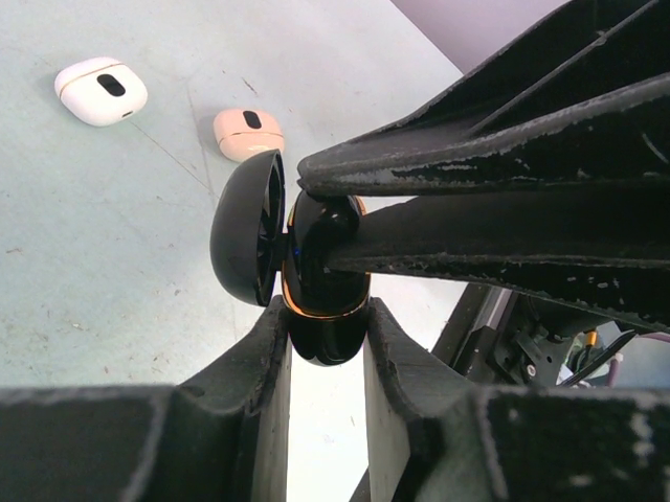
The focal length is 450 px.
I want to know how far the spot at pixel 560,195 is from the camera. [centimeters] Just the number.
8.3
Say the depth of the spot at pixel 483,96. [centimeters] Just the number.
10.3
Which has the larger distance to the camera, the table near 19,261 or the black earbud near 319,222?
table
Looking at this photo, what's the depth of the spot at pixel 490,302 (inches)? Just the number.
17.0
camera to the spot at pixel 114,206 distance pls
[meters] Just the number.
0.290
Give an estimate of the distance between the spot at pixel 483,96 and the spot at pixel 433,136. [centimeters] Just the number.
2.3
